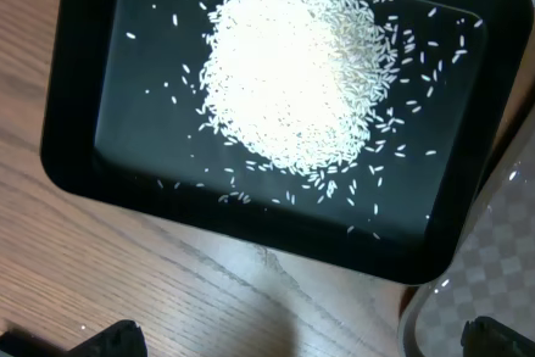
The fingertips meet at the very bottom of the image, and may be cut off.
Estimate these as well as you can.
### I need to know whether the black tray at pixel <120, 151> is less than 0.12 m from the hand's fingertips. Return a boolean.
false

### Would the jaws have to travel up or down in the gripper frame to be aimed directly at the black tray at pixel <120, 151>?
down

